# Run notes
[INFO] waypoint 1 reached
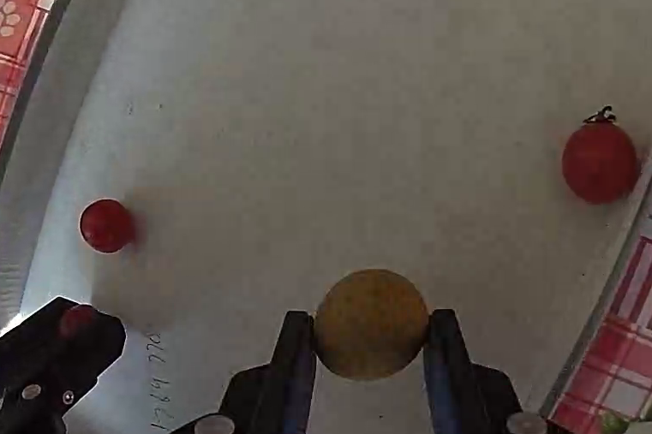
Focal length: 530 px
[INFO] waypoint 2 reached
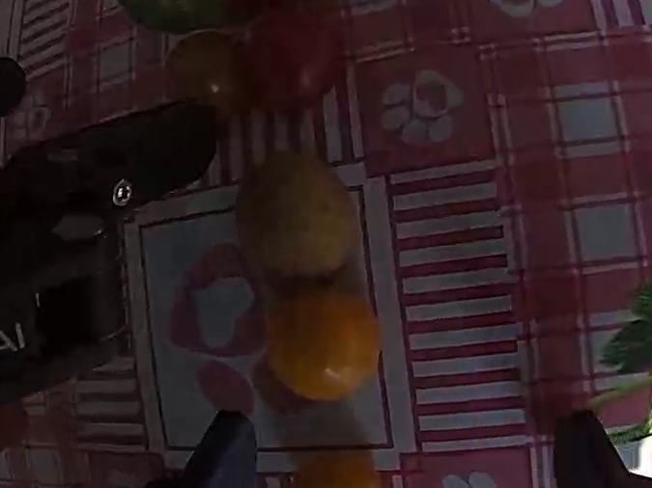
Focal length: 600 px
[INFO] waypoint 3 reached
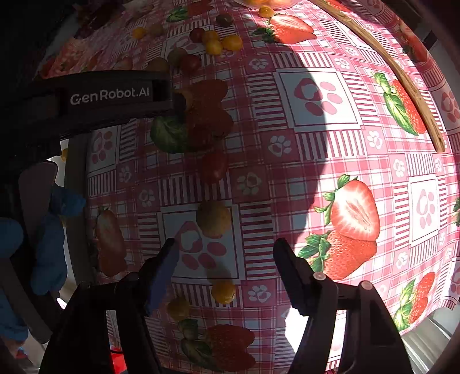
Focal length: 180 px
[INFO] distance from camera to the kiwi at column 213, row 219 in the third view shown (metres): 0.12
